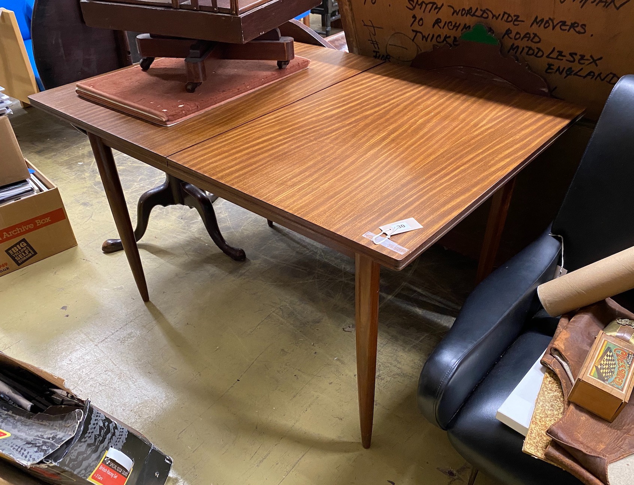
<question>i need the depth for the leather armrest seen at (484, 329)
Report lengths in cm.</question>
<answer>roughly 166 centimetres</answer>
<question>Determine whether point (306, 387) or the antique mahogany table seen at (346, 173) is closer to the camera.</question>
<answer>the antique mahogany table seen at (346, 173)</answer>
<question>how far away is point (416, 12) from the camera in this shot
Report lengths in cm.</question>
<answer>roughly 225 centimetres</answer>
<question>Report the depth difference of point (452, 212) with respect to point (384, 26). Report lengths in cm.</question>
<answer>roughly -78 centimetres</answer>
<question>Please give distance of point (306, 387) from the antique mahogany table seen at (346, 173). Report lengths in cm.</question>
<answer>roughly 84 centimetres</answer>
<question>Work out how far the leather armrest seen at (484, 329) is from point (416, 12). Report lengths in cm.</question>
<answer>roughly 109 centimetres</answer>
